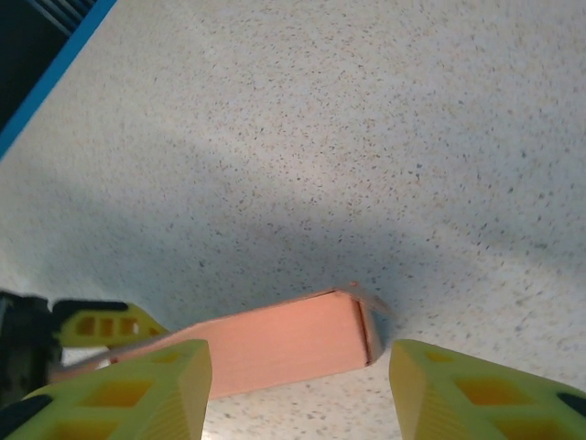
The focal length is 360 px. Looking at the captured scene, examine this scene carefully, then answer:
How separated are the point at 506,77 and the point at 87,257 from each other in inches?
18.49

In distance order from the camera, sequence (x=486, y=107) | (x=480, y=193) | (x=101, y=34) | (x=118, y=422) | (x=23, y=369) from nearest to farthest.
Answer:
(x=118, y=422) → (x=23, y=369) → (x=480, y=193) → (x=486, y=107) → (x=101, y=34)

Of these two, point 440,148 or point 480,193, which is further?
point 440,148

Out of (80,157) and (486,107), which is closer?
(486,107)

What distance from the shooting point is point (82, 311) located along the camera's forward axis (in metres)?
0.206

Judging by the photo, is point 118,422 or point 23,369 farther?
point 23,369

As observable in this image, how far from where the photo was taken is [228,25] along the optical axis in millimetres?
475

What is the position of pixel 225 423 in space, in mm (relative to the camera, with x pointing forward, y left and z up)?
(289, 56, -162)

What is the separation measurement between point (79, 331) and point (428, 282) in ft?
0.774

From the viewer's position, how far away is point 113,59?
55.1 centimetres

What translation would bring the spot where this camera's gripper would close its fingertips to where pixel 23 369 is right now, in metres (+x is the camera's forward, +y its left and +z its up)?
(0.101, 0.150, -0.045)

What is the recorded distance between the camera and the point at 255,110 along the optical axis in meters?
0.400

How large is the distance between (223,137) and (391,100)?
184 millimetres

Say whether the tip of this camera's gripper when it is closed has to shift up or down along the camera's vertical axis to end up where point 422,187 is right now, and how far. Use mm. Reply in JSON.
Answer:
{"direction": "up", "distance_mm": 65}

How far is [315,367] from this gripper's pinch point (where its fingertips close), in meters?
0.094

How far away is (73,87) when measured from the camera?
0.567 metres

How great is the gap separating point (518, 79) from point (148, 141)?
0.402 metres

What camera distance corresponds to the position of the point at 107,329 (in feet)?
0.703

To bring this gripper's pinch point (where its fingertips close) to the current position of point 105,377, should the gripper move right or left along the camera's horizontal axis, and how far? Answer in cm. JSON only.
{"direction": "left", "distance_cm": 3.9}

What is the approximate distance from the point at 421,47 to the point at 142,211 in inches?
13.54

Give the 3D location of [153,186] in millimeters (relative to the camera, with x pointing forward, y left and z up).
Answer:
(418, 165, 43)

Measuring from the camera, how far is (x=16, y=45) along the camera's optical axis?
0.599 m

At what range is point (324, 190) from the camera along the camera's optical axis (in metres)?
0.332

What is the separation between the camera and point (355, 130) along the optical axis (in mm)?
343

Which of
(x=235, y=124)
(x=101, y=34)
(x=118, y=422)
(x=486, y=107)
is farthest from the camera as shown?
(x=101, y=34)

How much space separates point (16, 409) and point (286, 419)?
247 millimetres

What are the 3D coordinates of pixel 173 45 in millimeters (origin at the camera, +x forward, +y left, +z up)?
(505, 171, 253)
